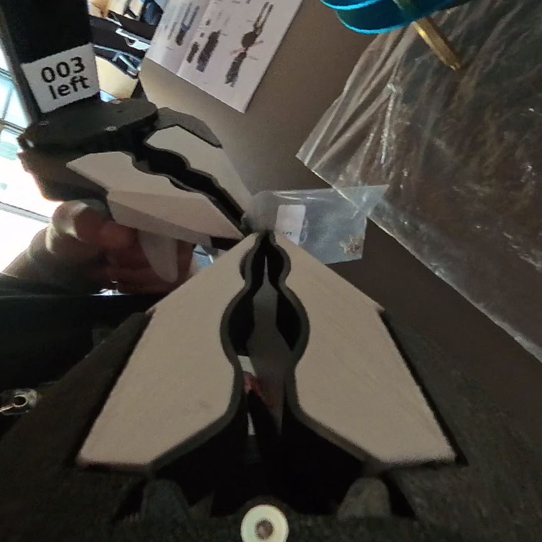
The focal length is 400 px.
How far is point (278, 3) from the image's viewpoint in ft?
1.15

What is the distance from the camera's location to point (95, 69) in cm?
23.1

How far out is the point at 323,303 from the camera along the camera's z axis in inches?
3.86

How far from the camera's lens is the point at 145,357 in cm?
8.2

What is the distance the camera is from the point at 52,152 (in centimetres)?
19.8

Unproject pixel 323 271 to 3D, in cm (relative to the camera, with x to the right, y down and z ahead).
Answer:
(1.4, 0.1, 11.0)

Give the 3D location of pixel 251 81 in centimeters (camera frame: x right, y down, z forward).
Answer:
(-1.7, -16.5, 35.2)

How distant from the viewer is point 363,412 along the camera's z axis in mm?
71

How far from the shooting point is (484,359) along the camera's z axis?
0.15 m

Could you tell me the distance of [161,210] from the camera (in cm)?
16.1

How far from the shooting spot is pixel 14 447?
65mm
